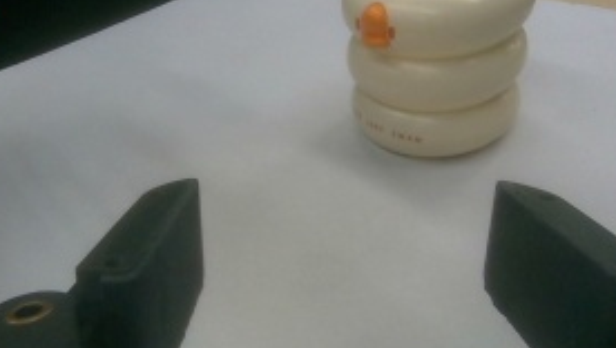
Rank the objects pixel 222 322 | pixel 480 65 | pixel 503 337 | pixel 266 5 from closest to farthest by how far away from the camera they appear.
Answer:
pixel 503 337, pixel 222 322, pixel 480 65, pixel 266 5

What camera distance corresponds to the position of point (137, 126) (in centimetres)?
36.8

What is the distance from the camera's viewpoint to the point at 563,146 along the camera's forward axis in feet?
0.937

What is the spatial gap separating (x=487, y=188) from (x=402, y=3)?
109mm

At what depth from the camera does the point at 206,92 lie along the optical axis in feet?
1.290

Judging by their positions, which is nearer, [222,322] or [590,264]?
[590,264]

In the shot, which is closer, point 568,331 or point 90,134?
point 568,331

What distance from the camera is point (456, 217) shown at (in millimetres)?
254

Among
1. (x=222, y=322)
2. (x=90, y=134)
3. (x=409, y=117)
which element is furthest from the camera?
(x=90, y=134)

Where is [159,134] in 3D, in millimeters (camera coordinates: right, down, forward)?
(-109, -29, 353)

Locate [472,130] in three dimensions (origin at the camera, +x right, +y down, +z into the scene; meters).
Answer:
(0.091, -0.024, 0.272)

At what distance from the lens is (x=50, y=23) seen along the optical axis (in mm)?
699

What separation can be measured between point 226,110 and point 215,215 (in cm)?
11.5

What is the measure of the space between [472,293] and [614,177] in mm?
113

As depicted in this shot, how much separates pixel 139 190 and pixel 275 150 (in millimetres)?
91

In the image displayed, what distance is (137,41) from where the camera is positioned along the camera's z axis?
1.636ft

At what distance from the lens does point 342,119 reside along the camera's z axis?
33.7cm

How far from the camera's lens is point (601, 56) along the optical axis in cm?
35.6

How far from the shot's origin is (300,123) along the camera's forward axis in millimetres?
341

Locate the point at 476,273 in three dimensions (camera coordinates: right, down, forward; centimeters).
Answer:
(7.8, 4.6, 22.5)

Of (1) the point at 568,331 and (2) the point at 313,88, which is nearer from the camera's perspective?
(1) the point at 568,331

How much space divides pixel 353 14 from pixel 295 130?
3.90 inches

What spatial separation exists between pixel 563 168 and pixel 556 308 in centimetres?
22.0
